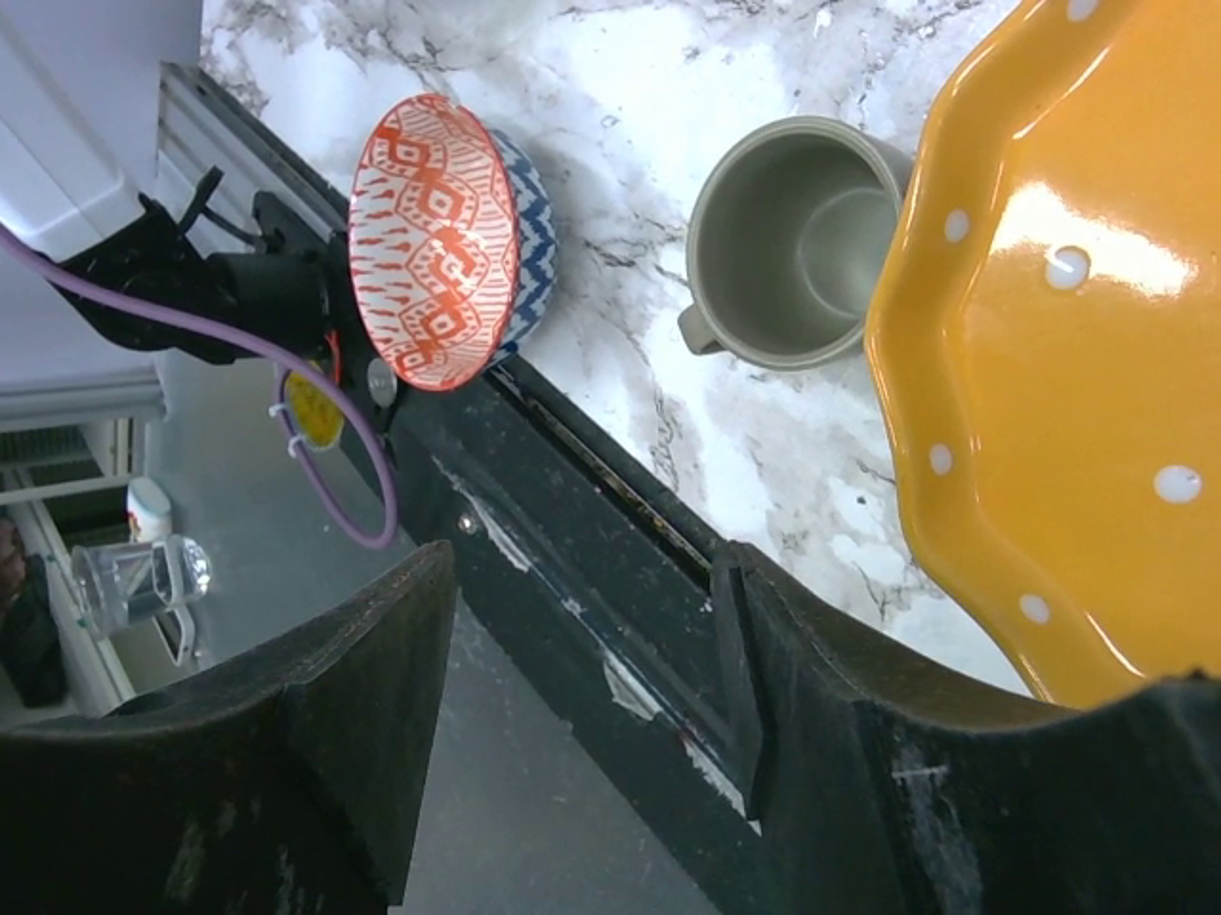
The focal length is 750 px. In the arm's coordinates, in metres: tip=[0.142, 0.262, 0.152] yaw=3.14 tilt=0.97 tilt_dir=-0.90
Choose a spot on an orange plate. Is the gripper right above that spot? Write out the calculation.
Orange plate: at (1044, 328)
Where the gripper would land: (882, 464)
Offset right in the image ≈ 0.059 m
Offset up in the image ≈ 0.044 m
Image right, in the arm's axes = (cos(yaw), sin(yaw)) = (cos(3.14), sin(3.14)) = (-1.000, 0.002)
Image up, in the arm's axes = (-sin(yaw), cos(yaw)) = (-0.002, -1.000)
Move = offset right · image right + offset up · image up = 0.059 · (-1.000, 0.002) + 0.044 · (-0.002, -1.000) = (-0.059, -0.044) m
Goal = tip + move = (0.142, 0.262) + (-0.059, -0.044) = (0.083, 0.218) m
Distance to move = √((-0.059)² + (-0.044)²) = 0.074 m
Lined up (within 0.02 m)? 0.074 ≥ 0.02, so no
